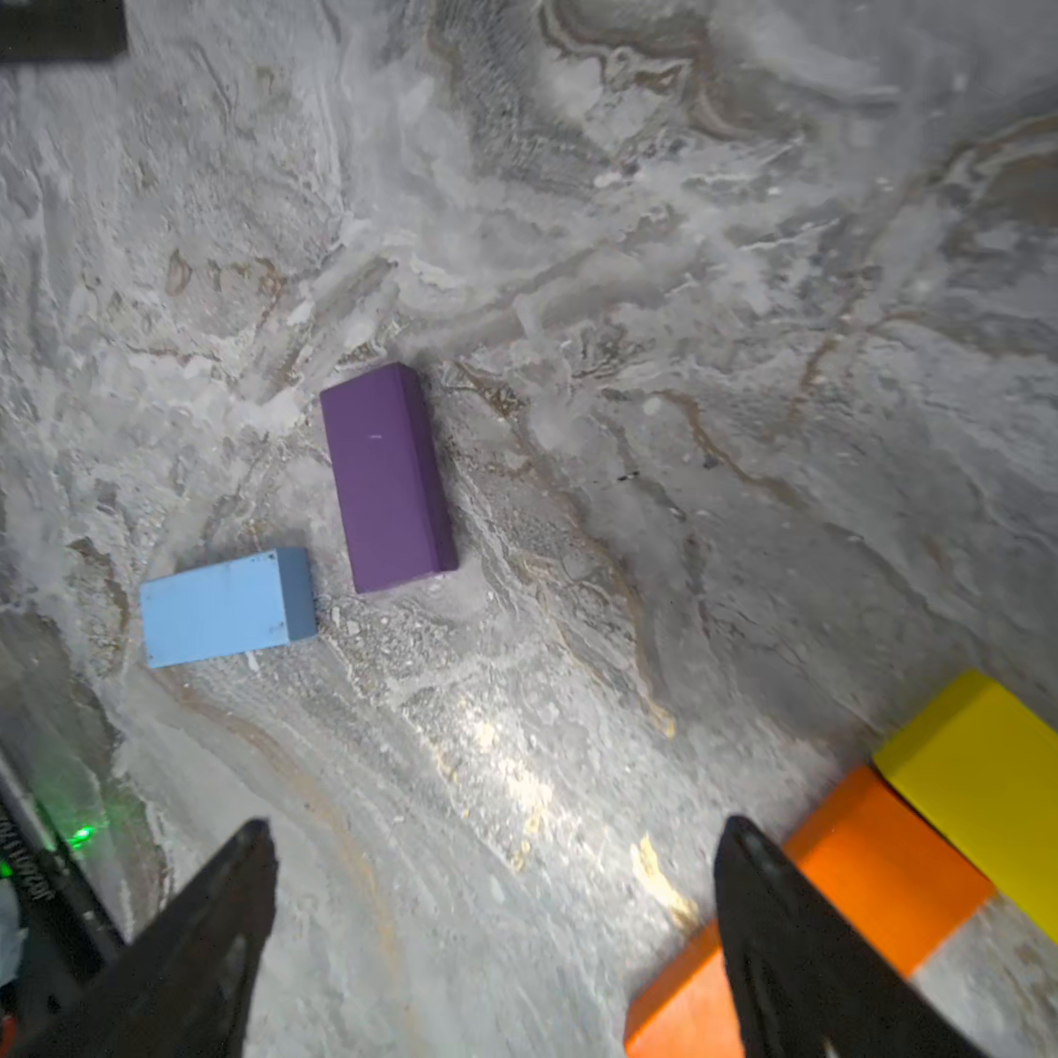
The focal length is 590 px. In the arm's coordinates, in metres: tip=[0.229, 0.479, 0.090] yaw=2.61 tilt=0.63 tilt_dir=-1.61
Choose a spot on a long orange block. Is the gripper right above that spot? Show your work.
Long orange block: pixel (899, 883)
Where the gripper would land: (592, 734)
Offset right in the picture ≈ 0.071 m
Offset up in the picture ≈ -0.020 m
Picture right, in the arm's axes = (cos(yaw), sin(yaw)) = (cos(2.61), sin(2.61)) = (-0.862, 0.507)
Picture up, in the arm's axes = (-sin(yaw), cos(yaw)) = (-0.507, -0.862)
Move = offset right × picture right + offset up × picture up = 0.071 × (-0.862, 0.507) + (-0.020) × (-0.507, -0.862) = (-0.051, 0.053) m
New position = tip + move = (0.229, 0.479) + (-0.051, 0.053) = (0.178, 0.532) m
Length of the move = √((-0.051)² + 0.053²) = 0.074 m
Lined up (within 0.02 m)? 0.074 ≥ 0.02, so no
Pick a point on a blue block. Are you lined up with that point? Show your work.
Blue block: pixel (229, 607)
Where the gripper would land: (592, 734)
Offset right in the picture ≈ -0.116 m
Offset up in the picture ≈ 0.030 m
Picture right, in the arm's axes = (cos(yaw), sin(yaw)) = (cos(2.61), sin(2.61)) = (-0.862, 0.507)
Picture up, in the arm's axes = (-sin(yaw), cos(yaw)) = (-0.507, -0.862)
Move = offset right × picture right + offset up × picture up = -0.116 × (-0.862, 0.507) + 0.030 × (-0.507, -0.862) = (0.085, -0.085) m
New position = tip + move = (0.229, 0.479) + (0.085, -0.085) = (0.314, 0.394) m
Length of the move = √(0.085² + (-0.085)²) = 0.120 m
Lined up (within 0.02 m)? 0.120 ≥ 0.02, so no
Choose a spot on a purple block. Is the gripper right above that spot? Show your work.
Purple block: pixel (394, 509)
Where the gripper would land: (592, 734)
Offset right in the picture ≈ -0.056 m
Offset up in the picture ≈ 0.059 m
Picture right, in the arm's axes = (cos(yaw), sin(yaw)) = (cos(2.61), sin(2.61)) = (-0.862, 0.507)
Picture up, in the arm's axes = (-sin(yaw), cos(yaw)) = (-0.507, -0.862)
Move = offset right × picture right + offset up × picture up = -0.056 × (-0.862, 0.507) + 0.059 × (-0.507, -0.862) = (0.018, -0.079) m
New position = tip + move = (0.229, 0.479) + (0.018, -0.079) = (0.247, 0.400) m
Length of the move = √(0.018² + (-0.079)²) = 0.081 m
Lined up (within 0.02 m)? 0.081 ≥ 0.02, so no
